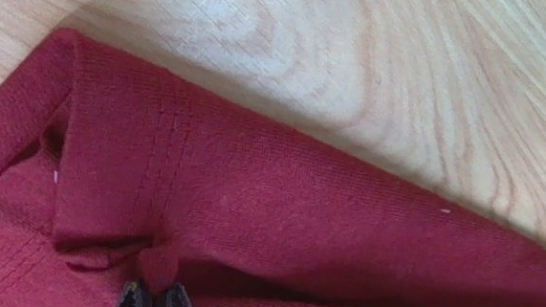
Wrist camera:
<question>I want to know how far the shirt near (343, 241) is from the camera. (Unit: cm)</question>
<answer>Around 17.1 centimetres.</answer>
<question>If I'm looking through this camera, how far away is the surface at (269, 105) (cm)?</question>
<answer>Around 14.6 centimetres.</answer>
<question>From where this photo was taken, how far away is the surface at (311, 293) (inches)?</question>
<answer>Around 7.2 inches.</answer>
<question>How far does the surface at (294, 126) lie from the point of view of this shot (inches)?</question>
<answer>Around 5.9 inches.</answer>
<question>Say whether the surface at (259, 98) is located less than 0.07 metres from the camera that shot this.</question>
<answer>No.</answer>
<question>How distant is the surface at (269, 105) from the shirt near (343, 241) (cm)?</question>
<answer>Around 4.7 centimetres.</answer>
